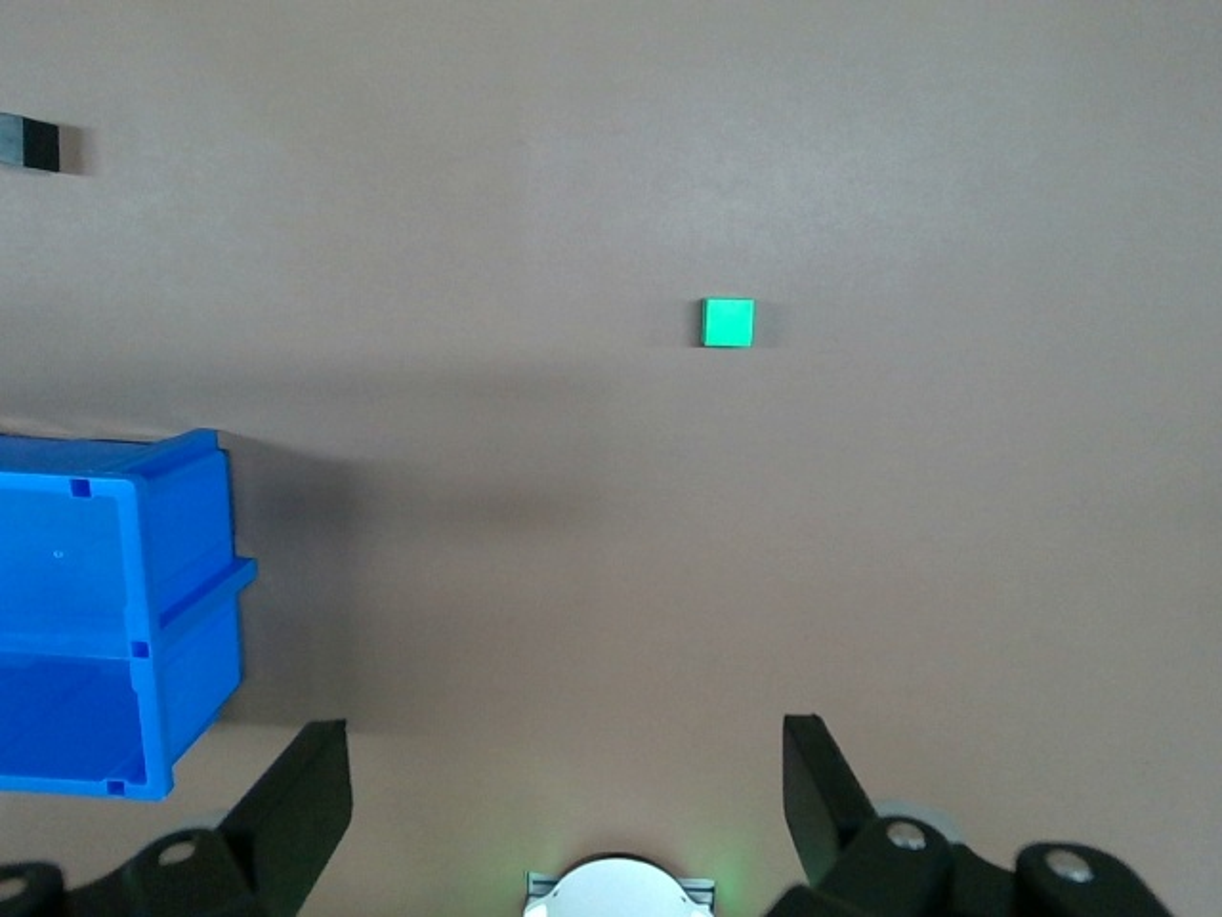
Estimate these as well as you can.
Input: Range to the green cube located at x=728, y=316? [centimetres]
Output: Roughly 55.9cm.
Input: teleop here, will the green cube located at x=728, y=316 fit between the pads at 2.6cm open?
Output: no
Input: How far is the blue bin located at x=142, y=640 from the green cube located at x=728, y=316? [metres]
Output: Looks like 0.479m.
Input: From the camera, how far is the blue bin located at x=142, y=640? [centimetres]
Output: 51.0cm from the camera.
